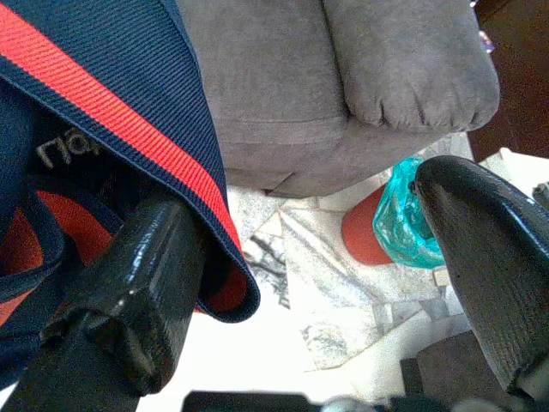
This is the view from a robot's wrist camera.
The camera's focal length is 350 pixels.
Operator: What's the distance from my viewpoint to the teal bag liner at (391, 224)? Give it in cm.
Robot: 83 centimetres
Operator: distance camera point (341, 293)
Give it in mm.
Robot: 986 millimetres
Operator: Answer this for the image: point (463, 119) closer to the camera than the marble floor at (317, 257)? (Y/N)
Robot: Y
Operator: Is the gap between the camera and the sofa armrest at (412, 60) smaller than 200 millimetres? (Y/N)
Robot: N
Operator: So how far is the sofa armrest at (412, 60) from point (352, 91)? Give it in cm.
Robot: 10 centimetres
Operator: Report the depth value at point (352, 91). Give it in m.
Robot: 0.60 metres
